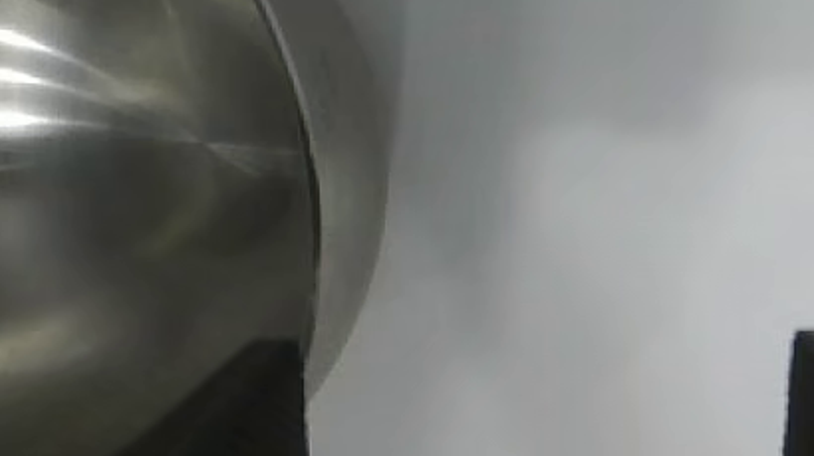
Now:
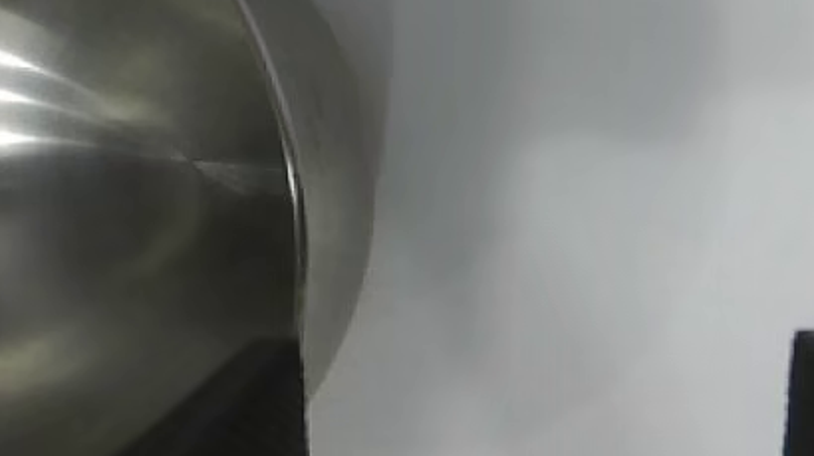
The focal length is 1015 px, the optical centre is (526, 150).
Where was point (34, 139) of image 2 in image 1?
[48, 121]
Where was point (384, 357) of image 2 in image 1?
[395, 341]
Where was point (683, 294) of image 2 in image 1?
[693, 281]
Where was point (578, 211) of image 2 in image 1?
[589, 197]
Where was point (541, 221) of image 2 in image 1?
[551, 207]
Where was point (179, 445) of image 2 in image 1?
on the gripper
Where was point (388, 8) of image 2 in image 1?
out of view
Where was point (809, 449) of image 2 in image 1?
on the gripper
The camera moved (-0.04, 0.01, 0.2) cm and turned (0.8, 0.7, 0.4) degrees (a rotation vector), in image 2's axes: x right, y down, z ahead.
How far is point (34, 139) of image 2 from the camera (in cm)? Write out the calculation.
In image 1: (48, 121)
Lens distortion: small
With the camera's turn undone = (48, 121) rotated by (-0.8, -0.7, -0.4) degrees = (33, 138)
Disparity in x = 33 - 34 = -1 px, too small to triangulate
Depth by eye: about 32.7 cm
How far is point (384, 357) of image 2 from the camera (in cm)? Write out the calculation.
In image 1: (395, 341)
Lens distortion: small
With the camera's turn undone = (395, 341) rotated by (-0.8, -0.7, -0.4) degrees = (383, 357)
Disparity in x = 383 - 384 = -1 px, too small to triangulate
Depth by eye: about 32.3 cm
